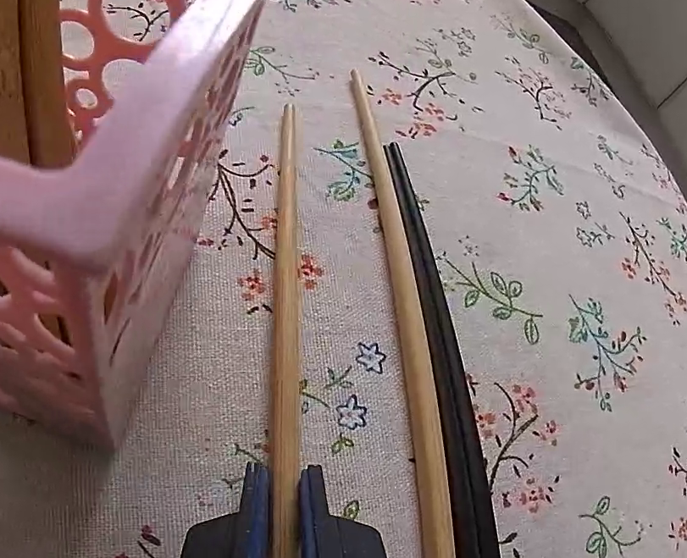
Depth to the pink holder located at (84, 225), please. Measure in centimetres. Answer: 3.0 cm
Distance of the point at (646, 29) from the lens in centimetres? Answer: 85.1 cm
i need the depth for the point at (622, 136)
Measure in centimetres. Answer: 29.8 cm
